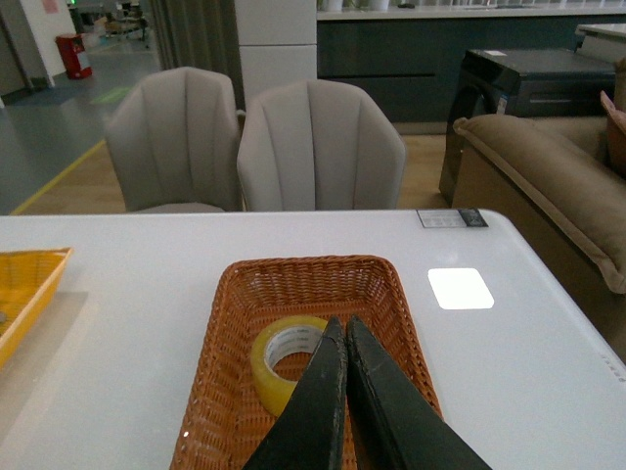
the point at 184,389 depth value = 46 cm.
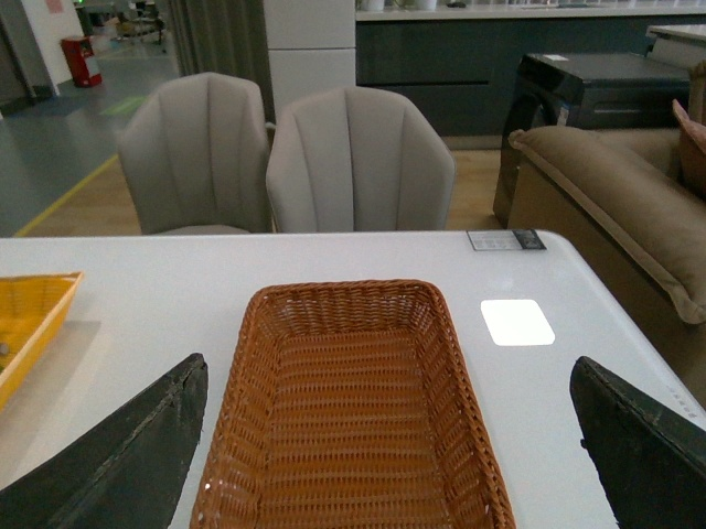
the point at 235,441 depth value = 40 cm.
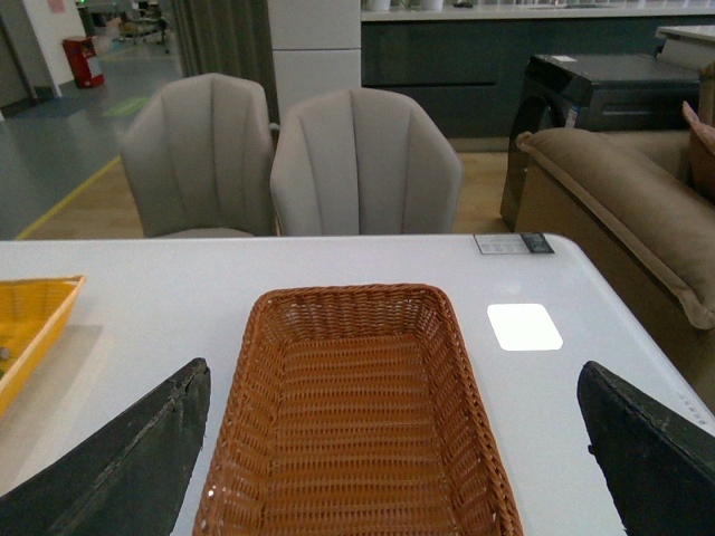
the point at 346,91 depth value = 107 cm.
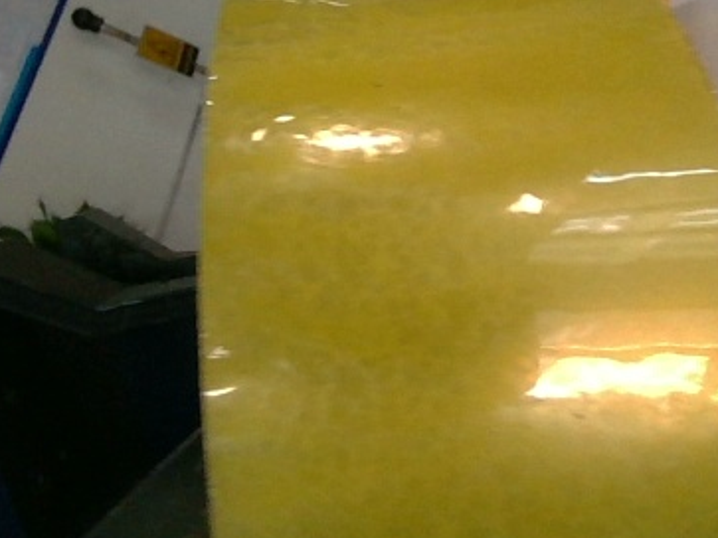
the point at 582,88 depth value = 7 cm.
